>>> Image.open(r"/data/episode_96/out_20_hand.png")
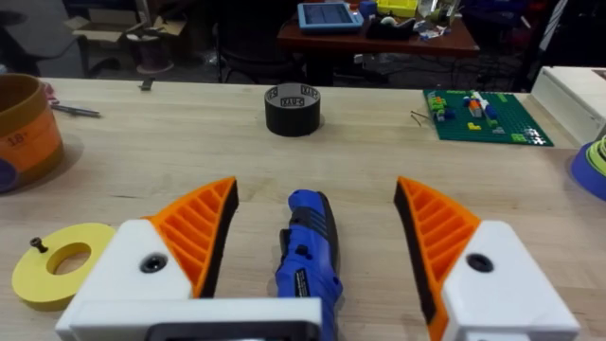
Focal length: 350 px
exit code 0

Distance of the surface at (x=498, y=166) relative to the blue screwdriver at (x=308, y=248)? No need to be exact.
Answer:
321 mm
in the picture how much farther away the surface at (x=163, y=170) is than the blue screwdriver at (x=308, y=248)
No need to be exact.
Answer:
148 mm
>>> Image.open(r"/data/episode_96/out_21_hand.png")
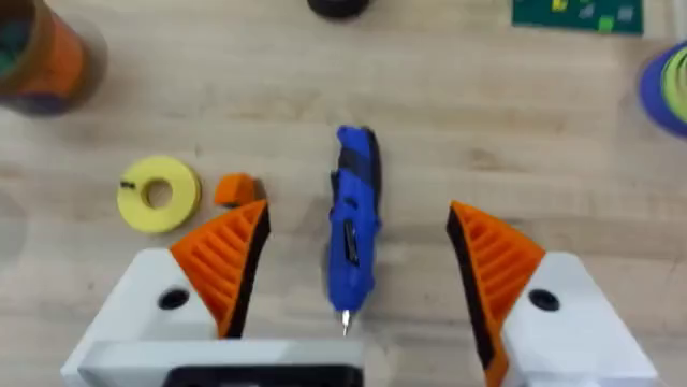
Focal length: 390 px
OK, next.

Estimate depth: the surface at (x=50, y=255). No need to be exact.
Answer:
452 mm
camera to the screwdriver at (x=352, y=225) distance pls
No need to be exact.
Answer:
414 mm
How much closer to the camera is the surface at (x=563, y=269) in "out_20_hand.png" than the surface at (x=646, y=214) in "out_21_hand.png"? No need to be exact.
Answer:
112 mm
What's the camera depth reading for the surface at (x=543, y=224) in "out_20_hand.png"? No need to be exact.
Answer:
394 mm
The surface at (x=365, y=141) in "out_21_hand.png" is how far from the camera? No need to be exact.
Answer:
437 mm
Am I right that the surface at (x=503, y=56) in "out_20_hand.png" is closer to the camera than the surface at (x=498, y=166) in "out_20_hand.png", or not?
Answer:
no
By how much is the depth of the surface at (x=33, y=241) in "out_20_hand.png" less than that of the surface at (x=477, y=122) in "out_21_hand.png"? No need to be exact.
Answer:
153 mm
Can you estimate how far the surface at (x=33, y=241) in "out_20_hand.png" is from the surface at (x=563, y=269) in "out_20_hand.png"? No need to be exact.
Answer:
517 mm
